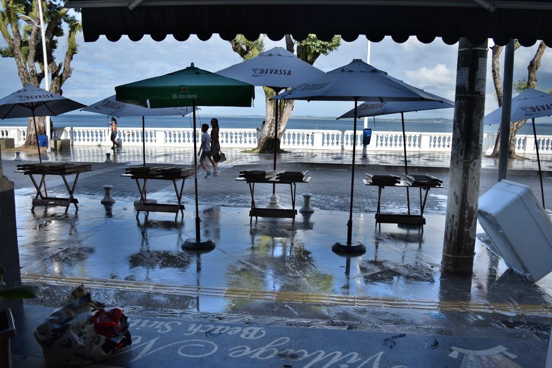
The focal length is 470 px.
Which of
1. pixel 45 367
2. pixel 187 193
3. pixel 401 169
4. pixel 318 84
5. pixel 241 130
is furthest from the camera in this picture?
pixel 241 130

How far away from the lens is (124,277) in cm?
600

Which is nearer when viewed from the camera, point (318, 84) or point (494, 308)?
point (494, 308)

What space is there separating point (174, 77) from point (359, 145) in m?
20.6

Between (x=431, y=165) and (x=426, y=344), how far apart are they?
1550 cm

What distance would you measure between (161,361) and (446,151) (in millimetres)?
24665

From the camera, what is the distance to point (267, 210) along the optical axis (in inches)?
341

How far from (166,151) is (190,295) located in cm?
2046

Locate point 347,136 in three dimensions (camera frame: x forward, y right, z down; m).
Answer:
(26.25, 3.96, -2.63)

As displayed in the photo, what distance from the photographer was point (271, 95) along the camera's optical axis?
22.4 meters

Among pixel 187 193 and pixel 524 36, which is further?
pixel 187 193

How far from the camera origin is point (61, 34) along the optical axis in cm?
2731

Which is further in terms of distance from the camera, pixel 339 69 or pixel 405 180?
pixel 405 180

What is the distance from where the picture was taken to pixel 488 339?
4359 mm

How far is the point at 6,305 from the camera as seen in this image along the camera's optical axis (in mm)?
4637

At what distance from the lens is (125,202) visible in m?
11.0

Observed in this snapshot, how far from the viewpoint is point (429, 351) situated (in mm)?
4121

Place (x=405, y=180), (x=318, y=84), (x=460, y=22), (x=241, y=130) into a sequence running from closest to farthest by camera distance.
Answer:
(x=460, y=22) < (x=318, y=84) < (x=405, y=180) < (x=241, y=130)

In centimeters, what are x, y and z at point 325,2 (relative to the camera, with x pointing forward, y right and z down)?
(436, 46, -167)

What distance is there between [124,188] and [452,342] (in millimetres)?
10558

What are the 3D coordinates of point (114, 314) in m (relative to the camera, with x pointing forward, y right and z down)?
(3.90, -1.33, 1.08)

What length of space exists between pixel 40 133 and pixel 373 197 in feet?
67.3

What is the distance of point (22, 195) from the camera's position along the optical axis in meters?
11.6
